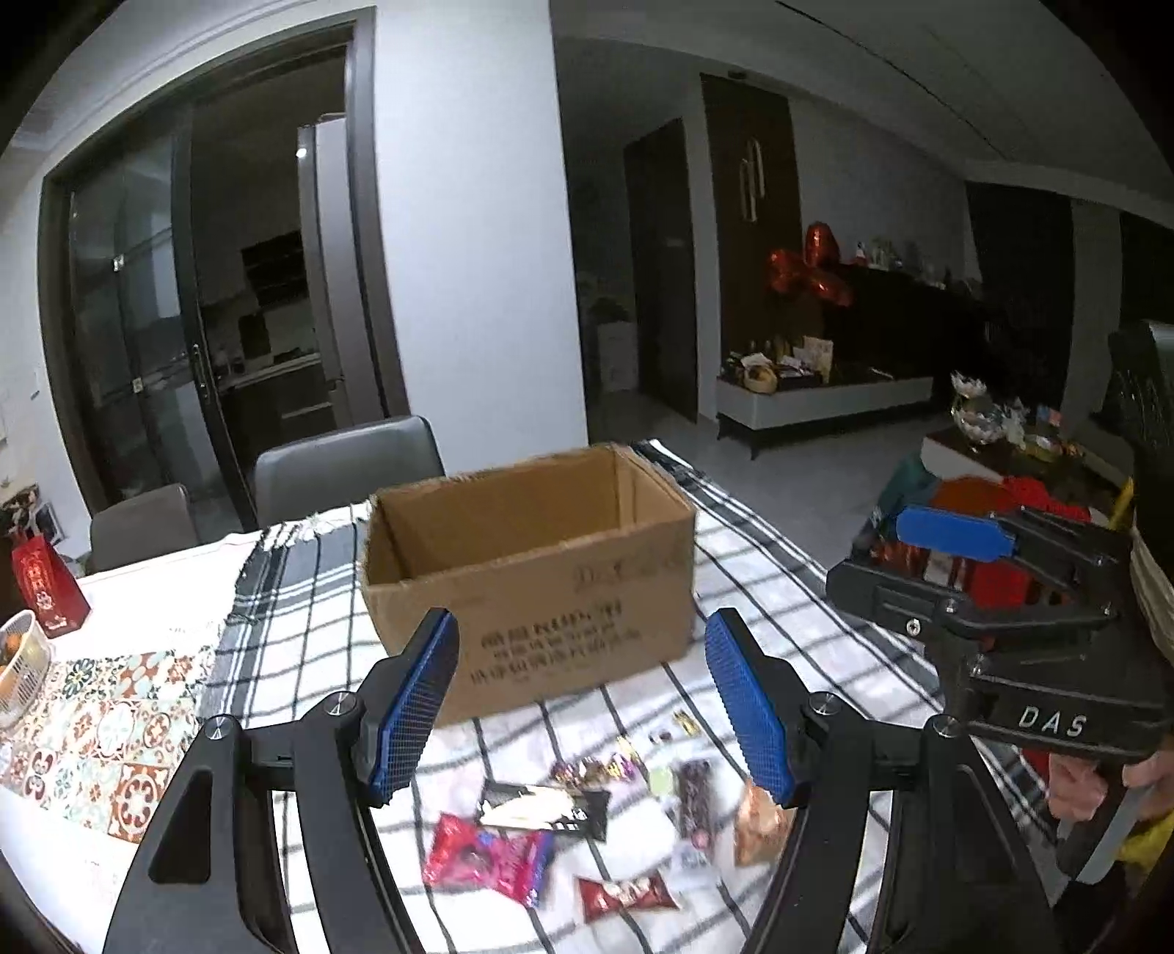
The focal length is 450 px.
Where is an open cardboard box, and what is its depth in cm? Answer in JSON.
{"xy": [529, 573], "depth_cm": 27.6}
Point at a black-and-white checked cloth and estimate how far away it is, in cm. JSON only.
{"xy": [742, 558], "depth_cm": 48.9}
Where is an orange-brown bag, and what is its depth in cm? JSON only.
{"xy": [760, 823], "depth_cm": 20.8}
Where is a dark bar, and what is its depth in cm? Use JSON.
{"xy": [695, 804], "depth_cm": 23.9}
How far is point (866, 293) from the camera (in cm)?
238.2
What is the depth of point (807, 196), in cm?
213.8
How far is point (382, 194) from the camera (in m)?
1.039
